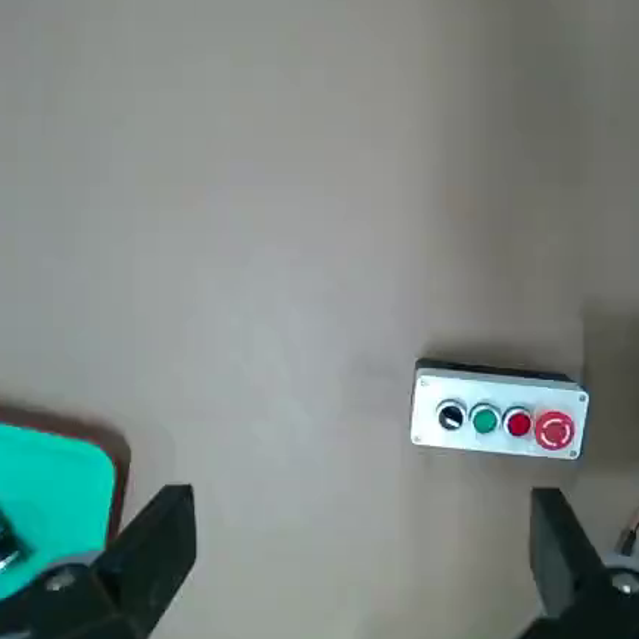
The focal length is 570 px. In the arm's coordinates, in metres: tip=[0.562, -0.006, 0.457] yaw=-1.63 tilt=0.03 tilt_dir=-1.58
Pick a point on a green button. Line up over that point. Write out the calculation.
Green button: at (485, 417)
Where the gripper would land: (384, 305)
Offset right in the picture ≈ 0.098 m
Offset up in the picture ≈ -0.100 m
Picture right, in the arm's axes = (cos(yaw), sin(yaw)) = (cos(-1.63), sin(-1.63)) = (-0.059, -0.998)
Picture up, in the arm's axes = (-sin(yaw), cos(yaw)) = (0.998, -0.059)
Move = offset right × picture right + offset up × picture up = 0.098 × (-0.059, -0.998) + (-0.100) × (0.998, -0.059) = (-0.106, -0.092) m
Goal = tip + move = (0.562, -0.006) + (-0.106, -0.092) = (0.456, -0.098) m
Distance to move = √((-0.106)² + (-0.092)²) = 0.140 m
Lined up before the move (within 0.02 m)? 0.140 ≥ 0.02, so no
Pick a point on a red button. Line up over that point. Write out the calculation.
Red button: at (552, 427)
Where the gripper would land: (384, 305)
Offset right in the picture ≈ 0.162 m
Offset up in the picture ≈ -0.109 m
Picture right, in the arm's axes = (cos(yaw), sin(yaw)) = (cos(-1.63), sin(-1.63)) = (-0.059, -0.998)
Picture up, in the arm's axes = (-sin(yaw), cos(yaw)) = (0.998, -0.059)
Move = offset right × picture right + offset up × picture up = 0.162 × (-0.059, -0.998) + (-0.109) × (0.998, -0.059) = (-0.118, -0.155) m
Goal = tip + move = (0.562, -0.006) + (-0.118, -0.155) = (0.444, -0.161) m
Distance to move = √((-0.118)² + (-0.155)²) = 0.195 m
Lined up before the move (within 0.02 m)? 0.195 ≥ 0.02, so no
